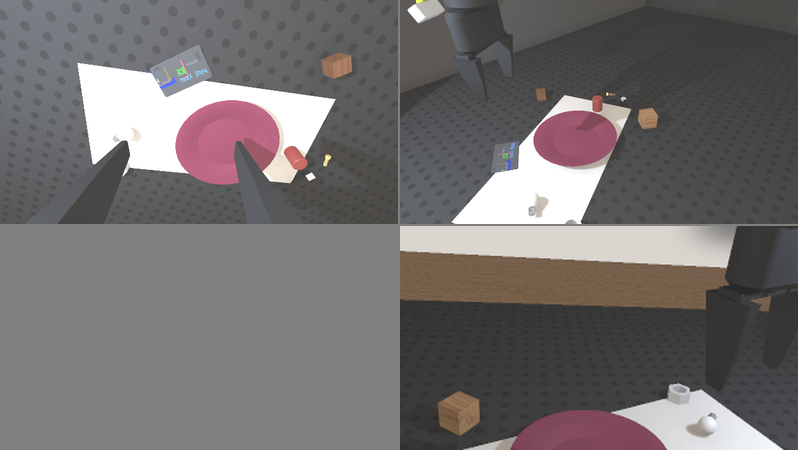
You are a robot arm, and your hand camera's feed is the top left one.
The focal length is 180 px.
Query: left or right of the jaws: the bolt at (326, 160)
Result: right
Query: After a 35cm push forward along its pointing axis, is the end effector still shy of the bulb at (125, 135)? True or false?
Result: false
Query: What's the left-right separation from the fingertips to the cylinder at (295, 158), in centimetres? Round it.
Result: right: 19cm
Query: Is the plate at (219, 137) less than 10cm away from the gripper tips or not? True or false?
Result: false
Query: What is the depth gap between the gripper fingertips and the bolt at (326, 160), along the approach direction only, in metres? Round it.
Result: ~0.17m
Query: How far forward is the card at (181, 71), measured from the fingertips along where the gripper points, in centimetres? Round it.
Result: ~17cm
